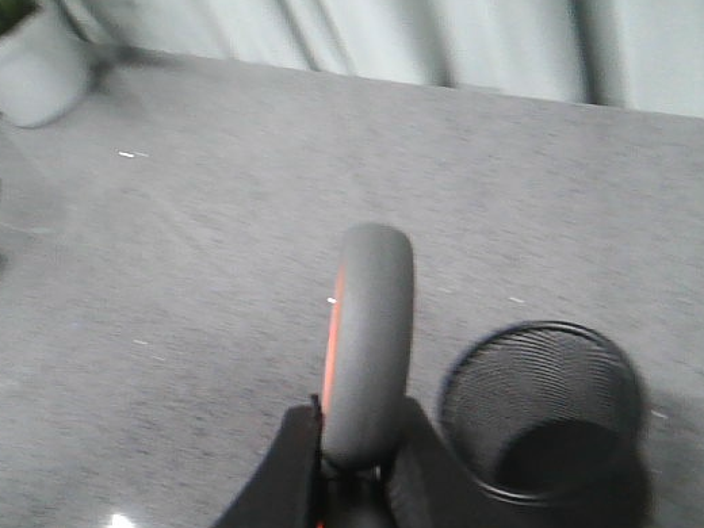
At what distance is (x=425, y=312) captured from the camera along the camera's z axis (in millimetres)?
474

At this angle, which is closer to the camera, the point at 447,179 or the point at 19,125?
the point at 447,179

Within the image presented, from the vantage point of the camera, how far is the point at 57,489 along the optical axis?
1.636 ft

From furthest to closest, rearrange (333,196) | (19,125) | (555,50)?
(19,125), (333,196), (555,50)

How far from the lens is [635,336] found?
39.9 centimetres

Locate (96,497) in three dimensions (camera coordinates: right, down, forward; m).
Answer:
(-0.184, 0.169, 0.480)

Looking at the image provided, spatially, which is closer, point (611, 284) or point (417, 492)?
point (417, 492)

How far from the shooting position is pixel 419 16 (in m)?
0.627

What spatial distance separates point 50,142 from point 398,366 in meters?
0.961

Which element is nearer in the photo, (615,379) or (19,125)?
(615,379)

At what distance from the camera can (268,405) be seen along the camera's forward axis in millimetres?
474

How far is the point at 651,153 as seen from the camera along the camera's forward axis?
0.488 meters

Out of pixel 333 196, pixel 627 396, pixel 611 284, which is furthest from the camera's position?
pixel 333 196

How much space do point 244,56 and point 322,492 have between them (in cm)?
82.3

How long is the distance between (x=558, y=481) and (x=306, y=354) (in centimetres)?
20.5

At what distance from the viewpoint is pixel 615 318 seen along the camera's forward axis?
41.1cm

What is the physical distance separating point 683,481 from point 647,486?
0.023 meters

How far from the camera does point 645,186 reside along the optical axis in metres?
0.471

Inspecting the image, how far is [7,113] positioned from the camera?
3.155 feet

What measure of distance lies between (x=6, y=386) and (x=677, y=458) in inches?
21.63

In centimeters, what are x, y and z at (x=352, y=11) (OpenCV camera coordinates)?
(0.1, -24.4, 64.8)

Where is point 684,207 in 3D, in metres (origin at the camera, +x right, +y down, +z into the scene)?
(0.222, -0.037, 0.446)

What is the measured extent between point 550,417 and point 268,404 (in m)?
0.200
